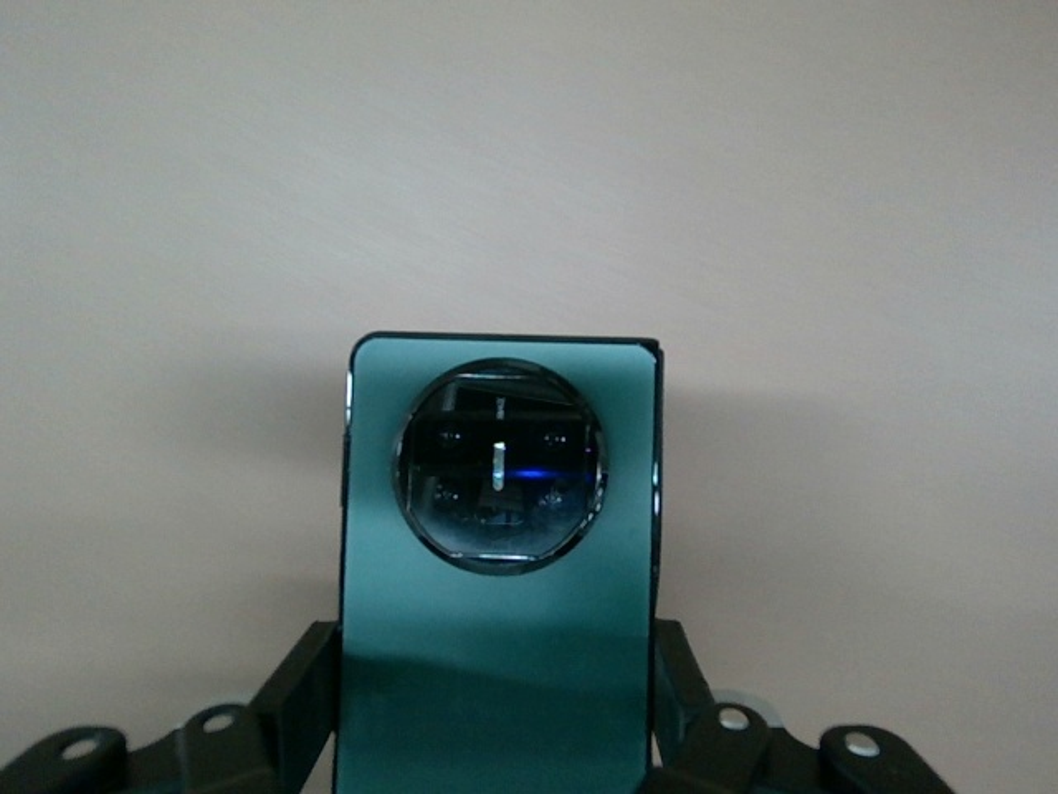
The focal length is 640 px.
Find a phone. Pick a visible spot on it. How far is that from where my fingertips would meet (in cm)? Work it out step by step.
Where the fingertips would meet: at (493, 646), depth ≈ 16.4 cm
Phone: at (501, 483), depth ≈ 13.7 cm
Forward = object depth - fingertip depth = 13.7 - 16.4 = -2.7 cm
Right of the fingertips ≈ 0.3 cm
Down from the fingertips ≈ -4.5 cm
Distance = √(forward² + right² + down²) = √((-2.7)² + 0.3² + (-4.5)²) = 5.3 cm
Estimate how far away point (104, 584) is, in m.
0.211
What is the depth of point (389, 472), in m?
0.140
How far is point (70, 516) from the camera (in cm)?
20.8
